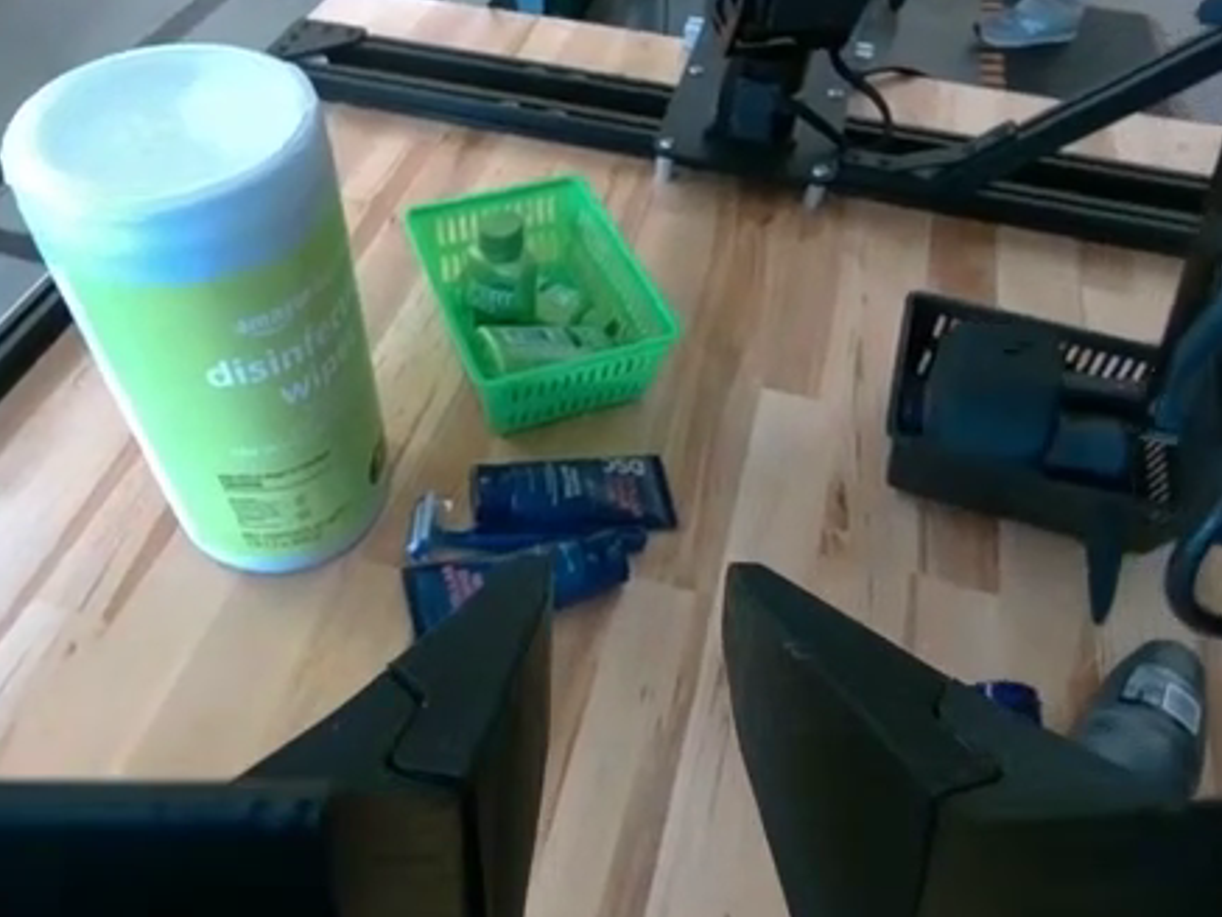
> Tell me how wide the tall canister is. I need it in cm.
10.2 centimetres
> Compute the real length of the tall canister. I need it in cm.
22.7 centimetres
> Which is nearer to the camera, would you say: the green tray or the tall canister?
the tall canister
> How far would I have to move to get from the green tray seen at column 580, row 250 to the tall canister seen at column 169, row 157 in a straight line? I need it in cm.
30.2 centimetres
